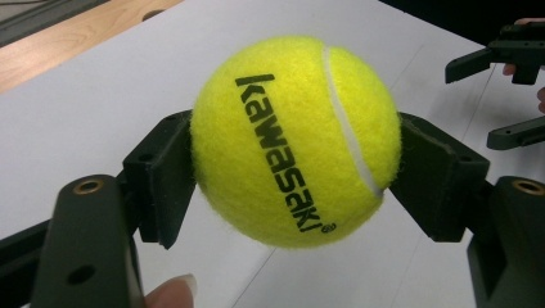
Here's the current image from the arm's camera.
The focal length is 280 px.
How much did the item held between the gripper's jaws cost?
Can't tell from the photo

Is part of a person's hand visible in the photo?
Yes, parts of fingers are visible near the edges.

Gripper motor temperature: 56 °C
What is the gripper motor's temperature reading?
56 °C

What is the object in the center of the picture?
A tennis ball

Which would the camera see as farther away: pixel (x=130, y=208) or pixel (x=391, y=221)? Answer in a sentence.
That's pixel (x=391, y=221).

